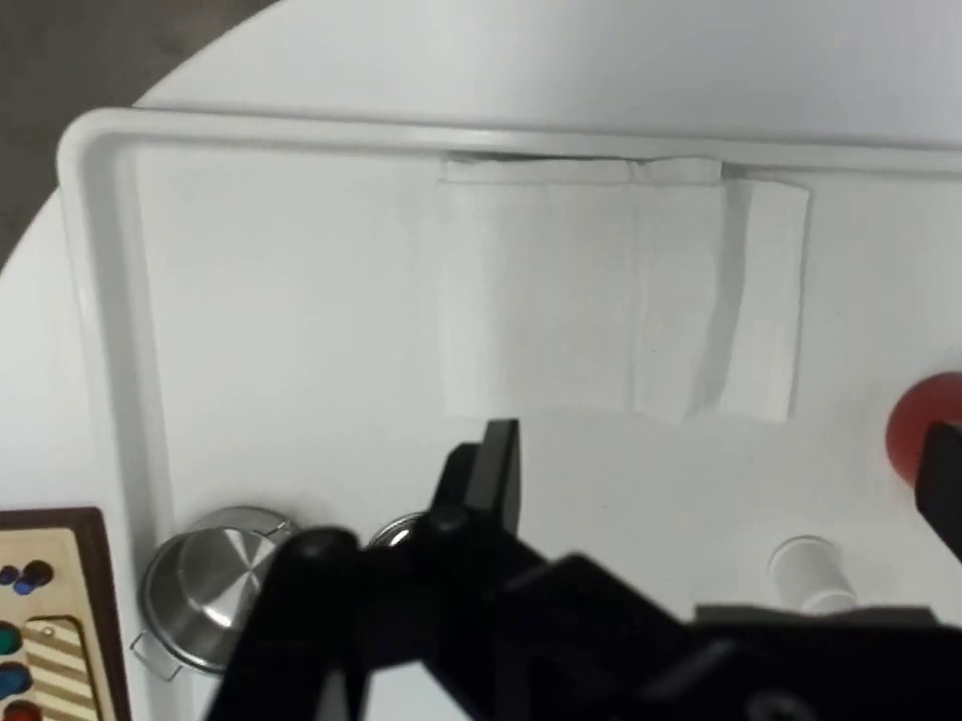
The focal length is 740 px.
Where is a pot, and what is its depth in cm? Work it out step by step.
Pixel: (204, 595)
Edges: (168, 653), (243, 506)
Size in pixels = sqrt((243 - 168)^2 + (653 - 506)^2) = 165 px
Physical size ≈ 9.7 cm
Depth = focal length * physical size / size in pixels = 740 * 9.7 / 165 = 43.5 cm
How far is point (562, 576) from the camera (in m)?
0.095
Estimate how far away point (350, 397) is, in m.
0.434
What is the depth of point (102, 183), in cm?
38.5
